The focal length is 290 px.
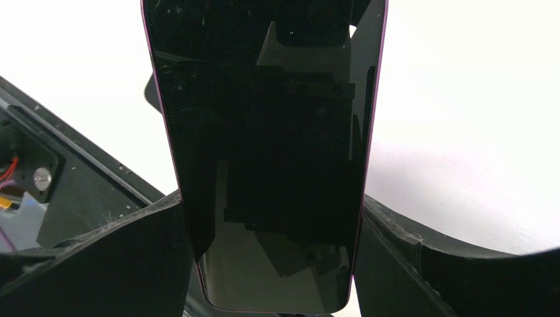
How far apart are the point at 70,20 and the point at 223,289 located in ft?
1.26

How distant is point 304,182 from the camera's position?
0.329 feet

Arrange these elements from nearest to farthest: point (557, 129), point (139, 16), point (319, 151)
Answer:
point (319, 151) < point (557, 129) < point (139, 16)

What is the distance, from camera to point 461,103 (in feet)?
0.67

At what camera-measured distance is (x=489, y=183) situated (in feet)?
0.65

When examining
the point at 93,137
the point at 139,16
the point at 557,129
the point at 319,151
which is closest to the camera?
the point at 319,151

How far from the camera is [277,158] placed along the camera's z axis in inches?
3.82

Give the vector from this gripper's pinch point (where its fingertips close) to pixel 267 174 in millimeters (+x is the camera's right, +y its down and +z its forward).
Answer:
(-1, -12, -50)

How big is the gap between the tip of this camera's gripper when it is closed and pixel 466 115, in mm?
155

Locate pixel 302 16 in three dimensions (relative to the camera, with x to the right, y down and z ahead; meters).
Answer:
(0.007, -0.039, 0.078)

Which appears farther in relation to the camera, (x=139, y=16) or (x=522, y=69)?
(x=139, y=16)

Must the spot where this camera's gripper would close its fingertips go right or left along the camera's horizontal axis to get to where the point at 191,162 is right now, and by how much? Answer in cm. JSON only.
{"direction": "left", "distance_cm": 2.7}

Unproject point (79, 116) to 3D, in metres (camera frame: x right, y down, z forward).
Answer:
(-0.239, -0.049, 0.340)

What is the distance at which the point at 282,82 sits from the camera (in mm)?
86

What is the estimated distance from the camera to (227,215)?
108mm

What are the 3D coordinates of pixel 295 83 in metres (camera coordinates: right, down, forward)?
(0.005, -0.022, 0.086)

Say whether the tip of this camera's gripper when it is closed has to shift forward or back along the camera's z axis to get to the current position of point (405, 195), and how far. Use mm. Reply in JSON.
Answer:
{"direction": "forward", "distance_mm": 68}

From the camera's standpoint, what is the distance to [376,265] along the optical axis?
100 millimetres

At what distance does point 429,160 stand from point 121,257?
0.684 ft

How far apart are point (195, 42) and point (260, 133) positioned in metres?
0.03

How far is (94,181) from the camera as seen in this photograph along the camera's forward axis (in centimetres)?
33.1

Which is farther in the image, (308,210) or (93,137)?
(93,137)

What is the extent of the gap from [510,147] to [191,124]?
0.700ft

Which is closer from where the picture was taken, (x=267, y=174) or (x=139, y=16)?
(x=267, y=174)

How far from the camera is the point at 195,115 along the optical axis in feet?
0.30

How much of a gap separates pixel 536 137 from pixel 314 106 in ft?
0.62

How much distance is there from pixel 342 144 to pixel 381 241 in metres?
0.04
